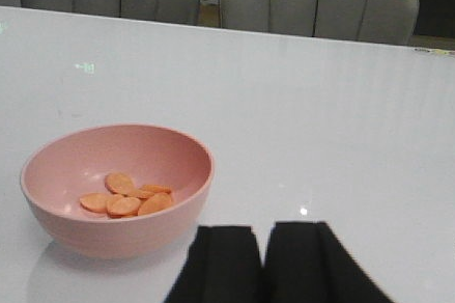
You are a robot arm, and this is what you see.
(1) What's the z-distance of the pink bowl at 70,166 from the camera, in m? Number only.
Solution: 0.396
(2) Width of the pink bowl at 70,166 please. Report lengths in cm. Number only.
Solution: 11.7
